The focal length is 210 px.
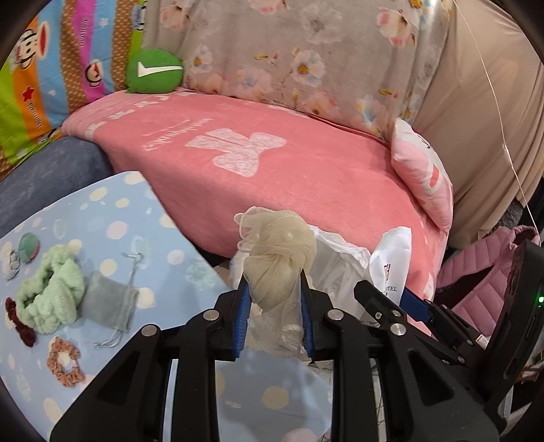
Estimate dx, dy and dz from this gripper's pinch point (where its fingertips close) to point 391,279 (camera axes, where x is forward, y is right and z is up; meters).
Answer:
(0.030, 0.107, -0.018)

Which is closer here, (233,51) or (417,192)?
(417,192)

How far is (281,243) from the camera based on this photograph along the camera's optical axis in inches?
4.98

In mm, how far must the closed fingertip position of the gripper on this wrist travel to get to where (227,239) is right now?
378

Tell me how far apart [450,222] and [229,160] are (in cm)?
79.2

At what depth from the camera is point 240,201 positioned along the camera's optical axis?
16.91 inches

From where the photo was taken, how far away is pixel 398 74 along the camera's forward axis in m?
0.594

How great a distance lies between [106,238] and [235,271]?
0.251 metres

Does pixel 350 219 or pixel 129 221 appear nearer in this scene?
pixel 129 221

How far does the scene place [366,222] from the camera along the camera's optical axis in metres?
0.423

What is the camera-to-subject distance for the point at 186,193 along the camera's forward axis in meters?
0.467

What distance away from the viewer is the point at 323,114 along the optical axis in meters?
0.872

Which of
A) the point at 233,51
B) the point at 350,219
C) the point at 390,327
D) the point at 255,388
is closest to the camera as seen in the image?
the point at 390,327

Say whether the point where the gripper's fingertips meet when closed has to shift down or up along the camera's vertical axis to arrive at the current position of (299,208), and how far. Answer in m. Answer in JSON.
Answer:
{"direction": "up", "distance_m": 0.058}

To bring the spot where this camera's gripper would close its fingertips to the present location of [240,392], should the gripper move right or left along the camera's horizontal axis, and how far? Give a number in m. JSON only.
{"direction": "left", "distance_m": 0.040}

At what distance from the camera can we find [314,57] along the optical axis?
68.5cm

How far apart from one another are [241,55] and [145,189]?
32.27 inches

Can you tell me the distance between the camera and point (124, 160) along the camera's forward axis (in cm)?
49.5

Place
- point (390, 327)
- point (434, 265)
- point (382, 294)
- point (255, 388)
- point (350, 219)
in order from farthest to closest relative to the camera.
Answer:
1. point (434, 265)
2. point (350, 219)
3. point (255, 388)
4. point (382, 294)
5. point (390, 327)

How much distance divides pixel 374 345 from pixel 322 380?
23.8cm

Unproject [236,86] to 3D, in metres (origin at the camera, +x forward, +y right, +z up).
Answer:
(0.909, -0.187, 0.692)

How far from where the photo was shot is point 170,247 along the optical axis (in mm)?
323

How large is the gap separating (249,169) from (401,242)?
373mm

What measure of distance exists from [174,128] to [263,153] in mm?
305

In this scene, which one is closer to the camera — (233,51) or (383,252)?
(383,252)

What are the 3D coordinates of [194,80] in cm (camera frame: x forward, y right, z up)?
(92.9, -44.2, 79.1)

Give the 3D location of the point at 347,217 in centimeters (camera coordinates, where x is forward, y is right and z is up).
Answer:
(42.3, 15.8, 0.8)
